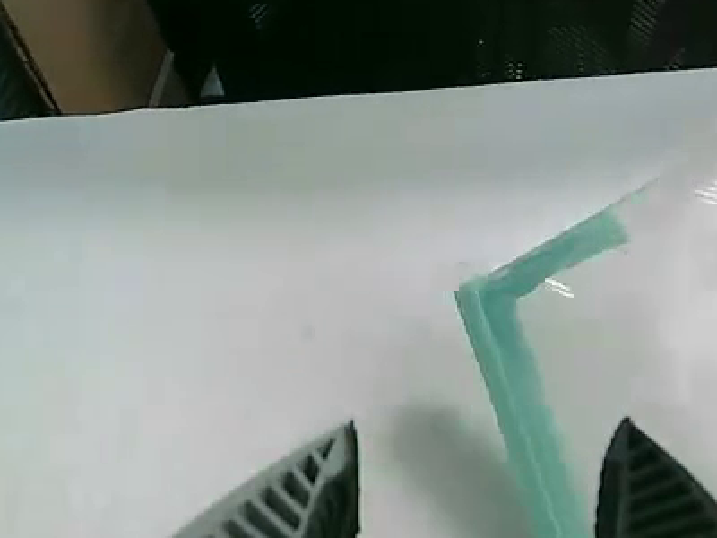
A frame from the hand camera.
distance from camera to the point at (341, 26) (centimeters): 56.4
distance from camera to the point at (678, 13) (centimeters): 53.5
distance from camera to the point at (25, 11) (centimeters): 101.7
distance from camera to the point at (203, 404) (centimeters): 31.4
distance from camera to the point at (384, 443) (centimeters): 29.1
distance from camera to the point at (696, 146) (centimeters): 40.7
